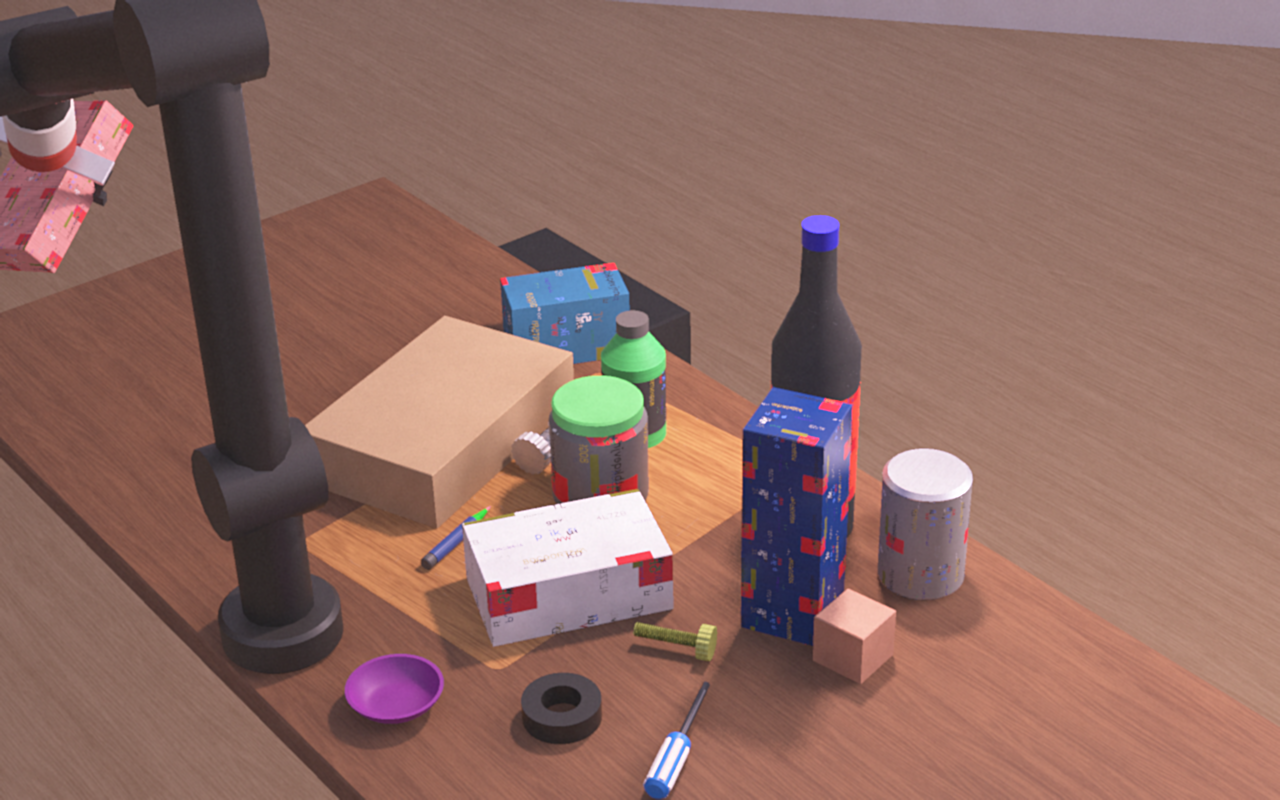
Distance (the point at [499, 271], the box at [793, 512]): 70 centimetres
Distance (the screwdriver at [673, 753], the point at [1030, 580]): 39 centimetres
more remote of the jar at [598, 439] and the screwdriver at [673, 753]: The jar
